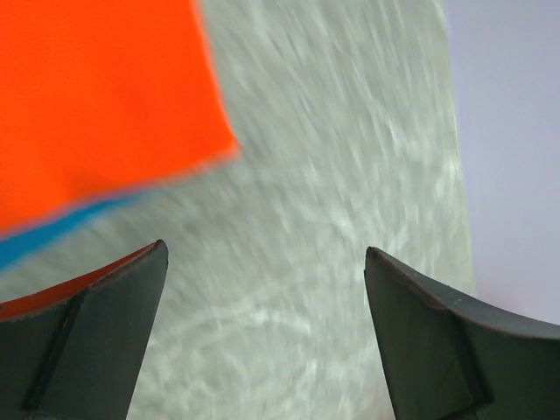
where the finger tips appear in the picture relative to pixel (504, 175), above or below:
below
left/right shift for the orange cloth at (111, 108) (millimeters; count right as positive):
-115
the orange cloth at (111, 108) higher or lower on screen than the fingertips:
higher
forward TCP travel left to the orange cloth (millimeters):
128
